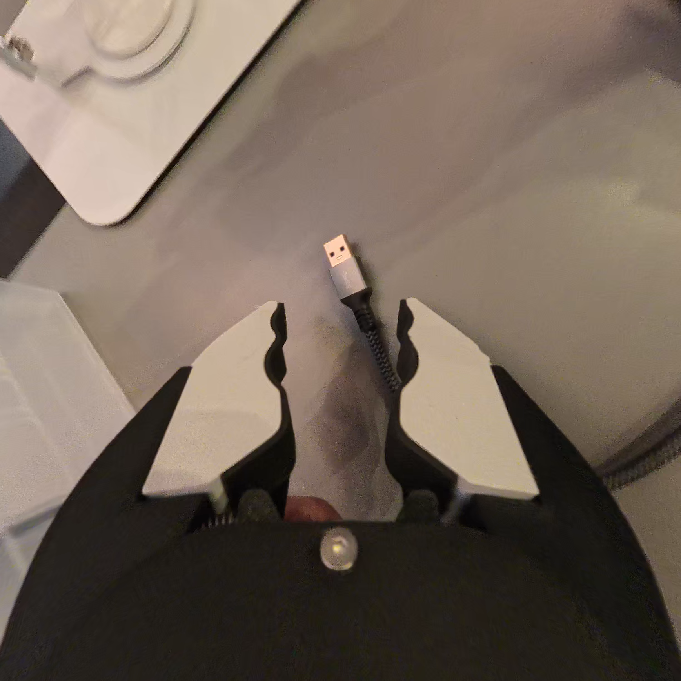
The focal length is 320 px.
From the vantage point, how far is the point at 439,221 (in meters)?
0.149

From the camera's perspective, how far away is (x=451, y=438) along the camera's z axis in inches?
2.79

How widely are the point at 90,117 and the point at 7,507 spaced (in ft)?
0.716

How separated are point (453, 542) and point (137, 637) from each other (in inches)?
1.77

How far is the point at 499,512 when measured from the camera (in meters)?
0.058

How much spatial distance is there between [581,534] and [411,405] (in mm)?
38

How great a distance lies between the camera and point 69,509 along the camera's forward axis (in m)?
0.059

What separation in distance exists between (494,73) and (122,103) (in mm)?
210

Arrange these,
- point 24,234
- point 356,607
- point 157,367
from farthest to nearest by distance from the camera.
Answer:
point 24,234
point 157,367
point 356,607

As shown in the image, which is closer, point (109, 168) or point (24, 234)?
point (109, 168)

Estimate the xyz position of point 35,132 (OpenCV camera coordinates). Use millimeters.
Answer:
(-200, -138, 204)

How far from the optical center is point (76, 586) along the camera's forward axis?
0.164 feet

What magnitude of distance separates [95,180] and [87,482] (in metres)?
0.208

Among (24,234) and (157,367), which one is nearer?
(157,367)

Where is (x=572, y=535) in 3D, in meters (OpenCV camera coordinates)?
(0.040, 0.033, 0.055)

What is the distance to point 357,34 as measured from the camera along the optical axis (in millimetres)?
157

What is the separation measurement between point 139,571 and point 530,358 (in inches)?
5.94

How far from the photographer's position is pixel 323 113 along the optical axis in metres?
0.162

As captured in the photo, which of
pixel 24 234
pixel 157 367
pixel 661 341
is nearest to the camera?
pixel 661 341

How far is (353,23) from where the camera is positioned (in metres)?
0.157

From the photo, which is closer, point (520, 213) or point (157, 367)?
point (520, 213)

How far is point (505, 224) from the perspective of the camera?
0.143 meters

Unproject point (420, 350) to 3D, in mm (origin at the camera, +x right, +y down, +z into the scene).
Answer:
(25, 3, 96)
